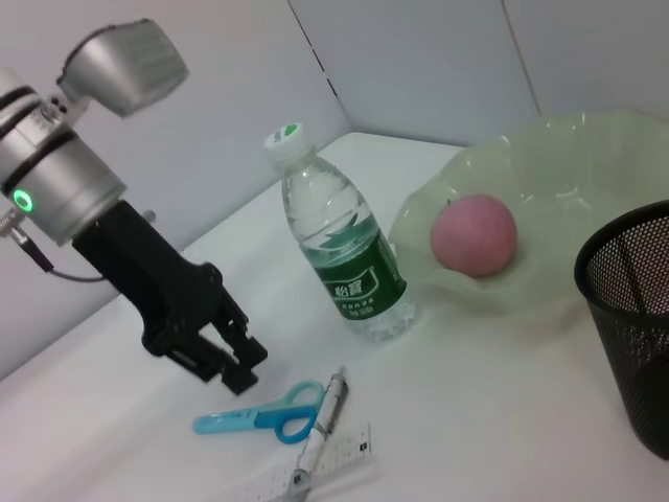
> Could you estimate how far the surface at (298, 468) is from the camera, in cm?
Looks like 41.6 centimeters.
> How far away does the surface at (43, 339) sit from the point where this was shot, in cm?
Looks like 81.2 centimeters.
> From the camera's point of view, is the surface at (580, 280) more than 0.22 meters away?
Yes
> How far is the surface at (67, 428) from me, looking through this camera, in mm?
Depth: 620 millimeters.
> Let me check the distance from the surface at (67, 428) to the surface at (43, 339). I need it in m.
Around 0.231 meters.
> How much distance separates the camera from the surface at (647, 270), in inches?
Around 12.9 inches.
